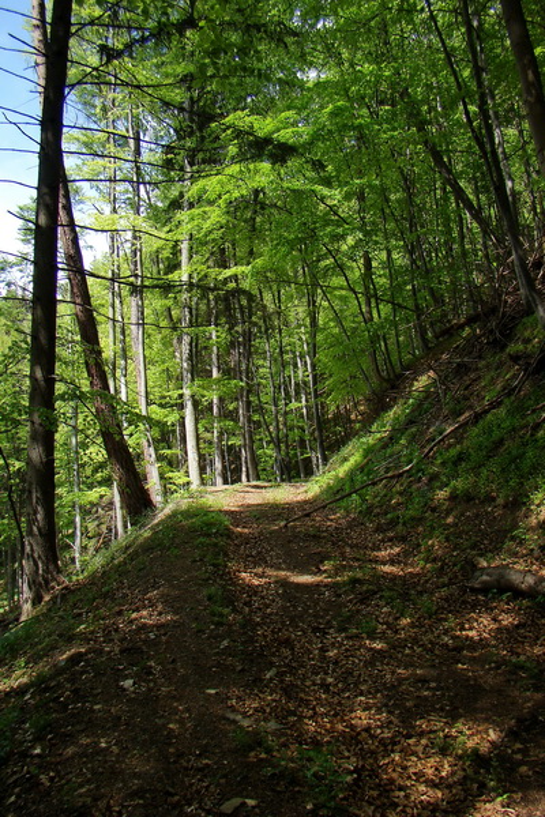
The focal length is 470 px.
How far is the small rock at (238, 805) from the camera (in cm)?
257.0
